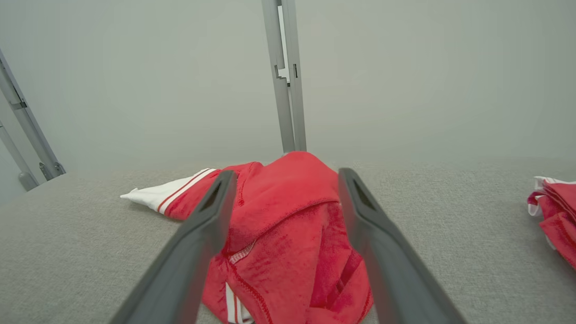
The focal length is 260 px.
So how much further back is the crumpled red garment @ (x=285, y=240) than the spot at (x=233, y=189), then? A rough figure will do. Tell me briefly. 9 cm farther.
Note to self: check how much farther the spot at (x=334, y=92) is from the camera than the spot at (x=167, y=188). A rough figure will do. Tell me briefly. Just about 33 cm.
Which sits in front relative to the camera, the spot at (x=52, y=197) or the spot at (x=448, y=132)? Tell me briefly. Should be the spot at (x=52, y=197).
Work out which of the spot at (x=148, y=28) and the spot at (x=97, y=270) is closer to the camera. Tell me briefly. The spot at (x=97, y=270), I think.
